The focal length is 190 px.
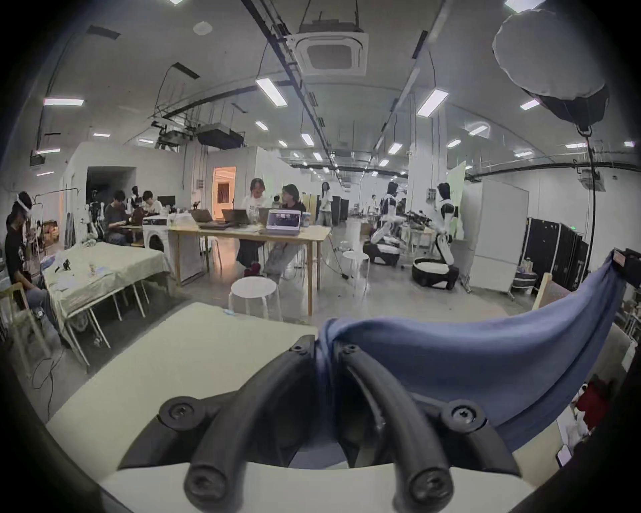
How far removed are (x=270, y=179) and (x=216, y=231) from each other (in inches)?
242.76

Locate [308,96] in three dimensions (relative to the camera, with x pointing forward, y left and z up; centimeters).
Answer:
(492.8, 41.6, 544.6)

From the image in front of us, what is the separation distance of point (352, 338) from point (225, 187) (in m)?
7.809

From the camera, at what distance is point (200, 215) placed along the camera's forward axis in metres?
1.859

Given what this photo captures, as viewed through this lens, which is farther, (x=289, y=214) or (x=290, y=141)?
(x=290, y=141)

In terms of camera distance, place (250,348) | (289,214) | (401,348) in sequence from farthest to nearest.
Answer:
(289,214) → (250,348) → (401,348)

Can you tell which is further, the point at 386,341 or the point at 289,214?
the point at 289,214

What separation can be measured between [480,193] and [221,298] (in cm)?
372.9

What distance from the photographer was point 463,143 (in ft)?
17.089

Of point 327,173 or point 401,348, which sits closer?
point 401,348

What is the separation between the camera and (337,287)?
7.775ft

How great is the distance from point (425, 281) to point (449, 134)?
6.384 meters

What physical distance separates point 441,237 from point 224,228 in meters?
2.723

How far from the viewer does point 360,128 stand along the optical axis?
6.740m

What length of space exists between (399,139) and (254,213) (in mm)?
6800

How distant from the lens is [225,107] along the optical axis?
508.4 cm

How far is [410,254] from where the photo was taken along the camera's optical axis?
3533mm

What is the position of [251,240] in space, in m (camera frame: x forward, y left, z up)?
(2.200, 0.849, 0.196)

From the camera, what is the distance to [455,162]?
609.3 cm

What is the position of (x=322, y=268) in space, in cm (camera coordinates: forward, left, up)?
(303.6, -2.2, -17.5)

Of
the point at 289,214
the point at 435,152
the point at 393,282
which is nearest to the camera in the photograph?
the point at 289,214

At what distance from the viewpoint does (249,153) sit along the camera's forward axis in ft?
18.654

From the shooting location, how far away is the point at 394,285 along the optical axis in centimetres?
250.4
